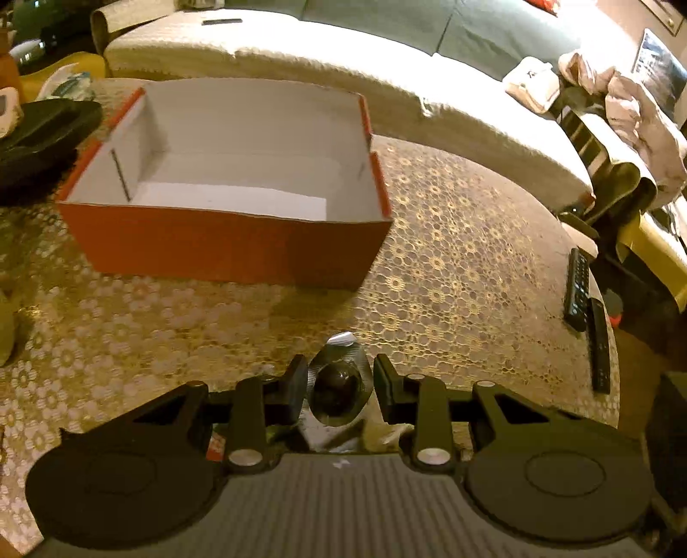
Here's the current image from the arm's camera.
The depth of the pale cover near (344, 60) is 830 mm.
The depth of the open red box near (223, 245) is 241 mm.
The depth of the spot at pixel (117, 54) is 791 mm.
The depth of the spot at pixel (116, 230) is 212 mm.
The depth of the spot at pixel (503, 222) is 451 mm.
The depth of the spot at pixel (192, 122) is 344 mm.
